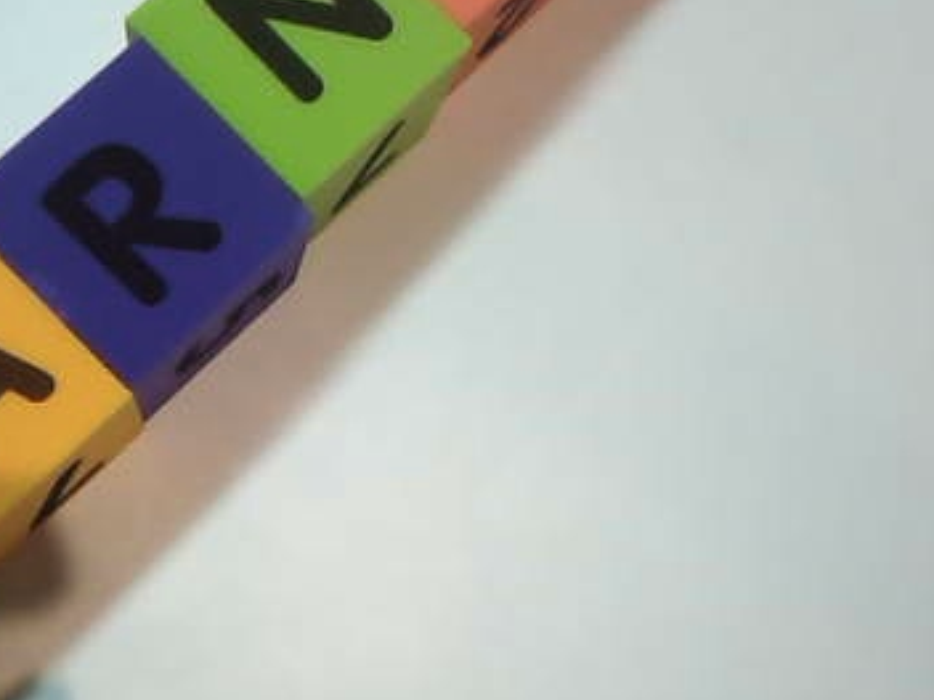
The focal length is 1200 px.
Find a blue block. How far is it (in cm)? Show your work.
Pixel: (133, 208)
Edge pixels: (53, 306), (239, 135)
Span in the image = √((239 − 53)² + (306 − 135)²) = 253 px
Physical span ≈ 4.5 cm
Distance = focal length × physical span / span in the image = 1200 × 4.5 / 253 = 21.3 cm
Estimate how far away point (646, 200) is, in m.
0.30
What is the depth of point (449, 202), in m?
0.29
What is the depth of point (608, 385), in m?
0.29
